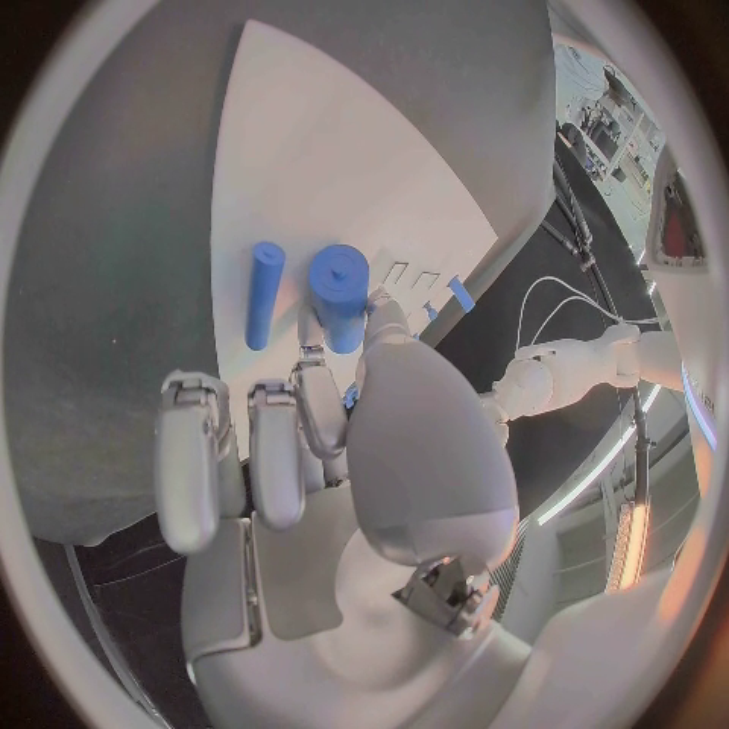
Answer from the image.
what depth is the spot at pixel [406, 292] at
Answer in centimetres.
approximately 17.4 cm
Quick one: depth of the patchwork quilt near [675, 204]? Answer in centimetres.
no patchwork quilt in view
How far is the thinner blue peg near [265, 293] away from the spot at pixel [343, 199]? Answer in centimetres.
approximately 5.3 cm
